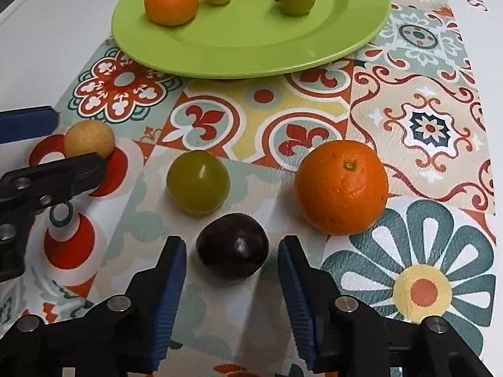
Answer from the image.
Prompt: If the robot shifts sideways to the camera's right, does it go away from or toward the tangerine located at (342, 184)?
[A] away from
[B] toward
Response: [B]

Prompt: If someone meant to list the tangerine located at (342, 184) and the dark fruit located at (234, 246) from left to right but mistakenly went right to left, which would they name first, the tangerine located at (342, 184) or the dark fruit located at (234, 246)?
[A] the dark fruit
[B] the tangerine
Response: [B]

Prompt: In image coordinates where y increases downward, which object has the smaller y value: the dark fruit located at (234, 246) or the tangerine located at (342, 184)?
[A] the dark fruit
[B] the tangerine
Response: [B]

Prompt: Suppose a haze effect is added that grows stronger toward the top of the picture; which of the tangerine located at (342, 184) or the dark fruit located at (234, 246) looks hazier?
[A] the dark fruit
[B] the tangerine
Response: [B]

